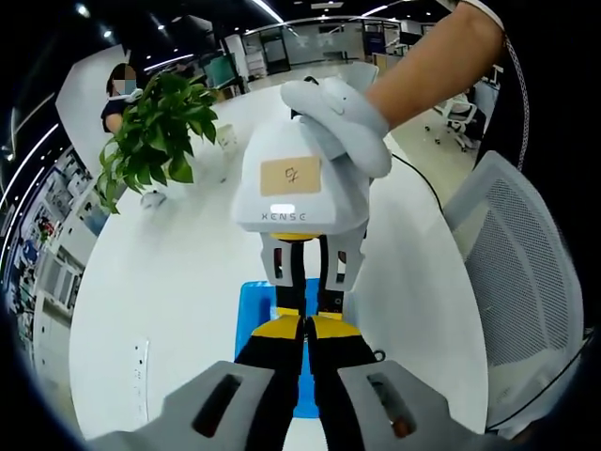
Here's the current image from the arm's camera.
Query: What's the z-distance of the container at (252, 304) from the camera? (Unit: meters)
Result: Looks like 0.242 m.
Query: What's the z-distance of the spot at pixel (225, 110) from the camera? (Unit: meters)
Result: 1.016 m, roughly.
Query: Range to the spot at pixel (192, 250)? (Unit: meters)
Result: Approximately 0.362 m.
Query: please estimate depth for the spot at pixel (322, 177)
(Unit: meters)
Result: About 0.077 m.
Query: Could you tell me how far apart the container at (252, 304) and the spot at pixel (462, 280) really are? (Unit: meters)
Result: I get 0.317 m.
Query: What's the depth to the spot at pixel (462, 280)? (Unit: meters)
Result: The depth is 0.230 m.
